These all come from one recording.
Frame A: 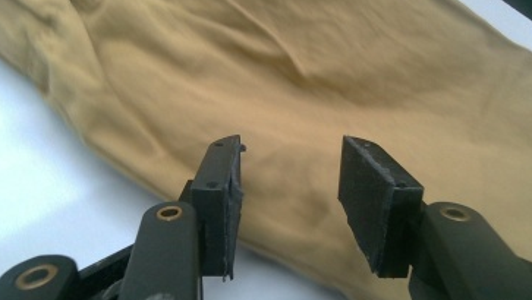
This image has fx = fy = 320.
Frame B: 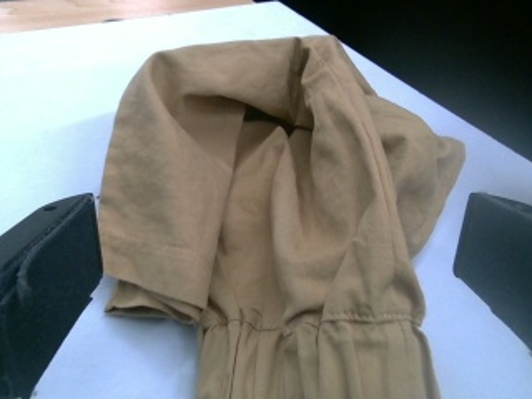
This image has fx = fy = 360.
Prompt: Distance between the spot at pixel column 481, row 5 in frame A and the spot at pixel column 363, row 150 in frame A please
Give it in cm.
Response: 29.8 cm

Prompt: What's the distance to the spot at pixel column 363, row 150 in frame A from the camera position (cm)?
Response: 9.5 cm

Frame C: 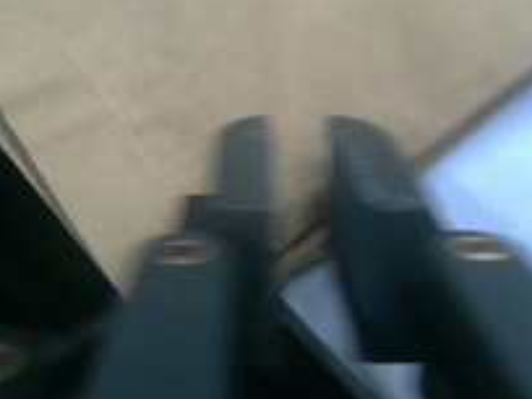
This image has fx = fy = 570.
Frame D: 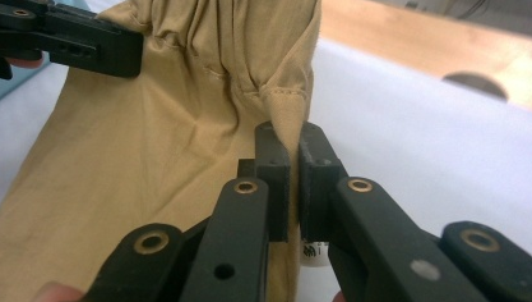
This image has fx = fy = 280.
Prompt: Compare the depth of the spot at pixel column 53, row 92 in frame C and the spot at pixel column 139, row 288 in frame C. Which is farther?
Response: the spot at pixel column 53, row 92 in frame C

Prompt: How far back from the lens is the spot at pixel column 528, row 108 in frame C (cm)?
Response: 12.0 cm

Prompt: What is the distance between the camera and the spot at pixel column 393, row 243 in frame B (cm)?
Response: 14.1 cm

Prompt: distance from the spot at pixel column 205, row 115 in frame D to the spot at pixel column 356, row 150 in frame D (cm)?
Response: 10.0 cm

